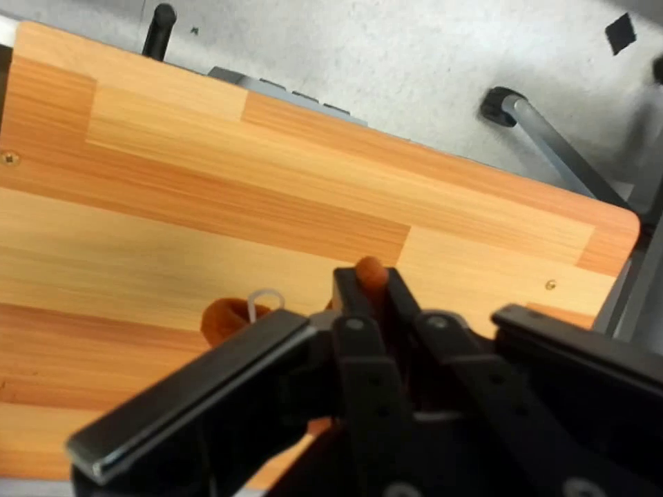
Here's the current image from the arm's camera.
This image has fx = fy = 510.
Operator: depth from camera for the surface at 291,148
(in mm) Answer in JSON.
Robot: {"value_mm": 263}
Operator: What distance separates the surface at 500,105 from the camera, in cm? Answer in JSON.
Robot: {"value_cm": 94.5}
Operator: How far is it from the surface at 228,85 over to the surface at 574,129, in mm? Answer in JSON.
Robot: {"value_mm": 1005}
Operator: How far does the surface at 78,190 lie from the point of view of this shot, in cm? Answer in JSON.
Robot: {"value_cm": 23.7}
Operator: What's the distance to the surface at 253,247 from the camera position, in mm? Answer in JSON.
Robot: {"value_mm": 275}
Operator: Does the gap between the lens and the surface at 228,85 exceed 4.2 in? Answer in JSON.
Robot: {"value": true}
